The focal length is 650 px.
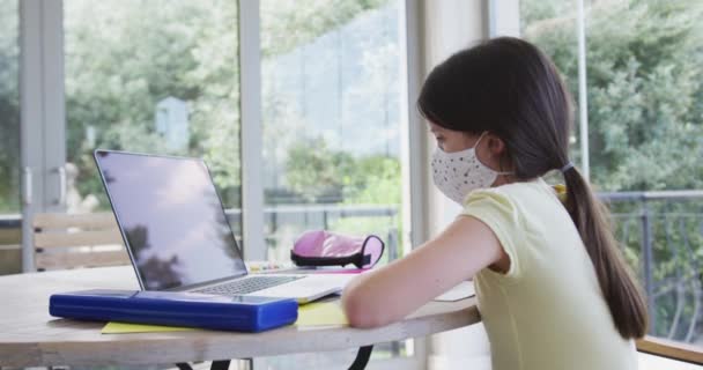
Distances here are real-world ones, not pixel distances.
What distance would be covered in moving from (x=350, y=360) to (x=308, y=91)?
1299 millimetres

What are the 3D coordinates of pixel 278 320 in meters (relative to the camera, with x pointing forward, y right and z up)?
(0.80, -0.09, -0.17)

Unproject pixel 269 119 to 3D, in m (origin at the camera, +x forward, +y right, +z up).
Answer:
(3.09, -0.39, 0.31)

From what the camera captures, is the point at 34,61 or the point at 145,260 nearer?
the point at 145,260

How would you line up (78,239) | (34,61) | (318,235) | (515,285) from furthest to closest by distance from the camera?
(34,61) > (78,239) > (318,235) > (515,285)

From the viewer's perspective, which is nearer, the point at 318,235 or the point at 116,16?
the point at 318,235

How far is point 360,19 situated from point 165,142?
1.14m

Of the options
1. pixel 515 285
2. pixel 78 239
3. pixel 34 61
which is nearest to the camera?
pixel 515 285

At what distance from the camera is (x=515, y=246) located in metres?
0.85

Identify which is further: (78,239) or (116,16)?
(116,16)

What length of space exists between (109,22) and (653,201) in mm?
2680

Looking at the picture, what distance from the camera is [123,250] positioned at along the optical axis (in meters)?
2.29

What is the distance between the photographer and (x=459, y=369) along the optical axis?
3.00 m

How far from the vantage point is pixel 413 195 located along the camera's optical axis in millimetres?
3295

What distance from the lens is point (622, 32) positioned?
9.46 feet

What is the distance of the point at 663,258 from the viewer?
322 cm

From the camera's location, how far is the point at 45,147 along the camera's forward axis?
2.80 meters

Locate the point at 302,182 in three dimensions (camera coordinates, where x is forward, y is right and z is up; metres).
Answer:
(3.17, -0.24, 0.01)

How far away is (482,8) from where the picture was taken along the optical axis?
10.3 feet

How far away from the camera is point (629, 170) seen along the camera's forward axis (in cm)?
305

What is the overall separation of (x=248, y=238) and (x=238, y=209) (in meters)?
0.14

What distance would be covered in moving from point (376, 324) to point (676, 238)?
109 inches

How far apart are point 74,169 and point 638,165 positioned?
2544 millimetres
